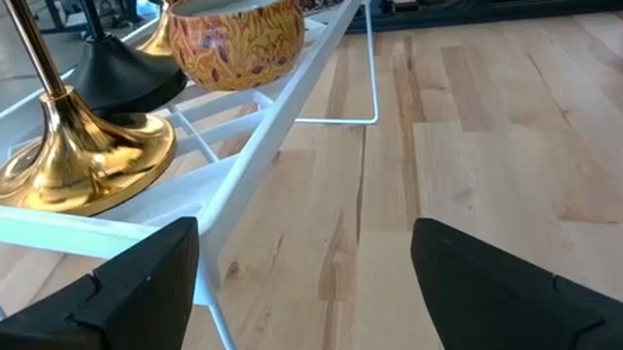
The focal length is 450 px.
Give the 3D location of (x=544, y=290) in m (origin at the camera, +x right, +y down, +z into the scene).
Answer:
(0.035, 0.018, 0.073)

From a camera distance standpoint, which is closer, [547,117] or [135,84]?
[135,84]

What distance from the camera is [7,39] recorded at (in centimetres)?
360.8

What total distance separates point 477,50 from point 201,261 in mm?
549

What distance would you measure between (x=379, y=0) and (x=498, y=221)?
0.46 metres

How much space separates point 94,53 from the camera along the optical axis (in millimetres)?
189

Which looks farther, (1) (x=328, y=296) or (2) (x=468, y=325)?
(1) (x=328, y=296)

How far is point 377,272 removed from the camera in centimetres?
29.9

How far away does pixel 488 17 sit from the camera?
655 millimetres

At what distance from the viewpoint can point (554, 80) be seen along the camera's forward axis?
1.611ft

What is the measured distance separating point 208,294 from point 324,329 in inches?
6.21

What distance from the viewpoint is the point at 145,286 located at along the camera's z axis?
0.230 ft

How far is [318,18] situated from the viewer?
0.918 ft

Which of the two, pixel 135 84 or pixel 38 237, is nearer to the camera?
pixel 38 237

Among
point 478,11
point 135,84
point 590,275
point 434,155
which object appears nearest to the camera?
point 135,84

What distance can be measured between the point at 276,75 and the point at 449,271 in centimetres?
12.6

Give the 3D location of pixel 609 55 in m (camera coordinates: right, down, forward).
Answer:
(0.328, -0.133, 0.526)

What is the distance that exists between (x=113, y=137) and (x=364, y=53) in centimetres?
50.7

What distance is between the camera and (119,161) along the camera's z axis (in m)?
0.14

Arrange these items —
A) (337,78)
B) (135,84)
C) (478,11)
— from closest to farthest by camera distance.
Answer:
(135,84) < (337,78) < (478,11)

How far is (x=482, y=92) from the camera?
485 mm

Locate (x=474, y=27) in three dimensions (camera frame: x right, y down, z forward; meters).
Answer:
(0.226, -0.208, 0.648)

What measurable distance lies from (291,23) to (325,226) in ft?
0.60
